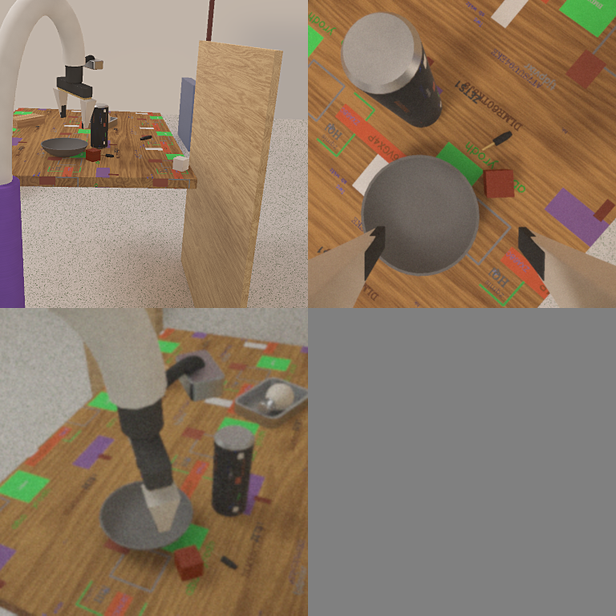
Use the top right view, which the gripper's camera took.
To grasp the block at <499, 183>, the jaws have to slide right.
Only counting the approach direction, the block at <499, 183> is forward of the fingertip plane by 69 millimetres.
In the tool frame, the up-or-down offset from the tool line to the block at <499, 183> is 28 millimetres up.
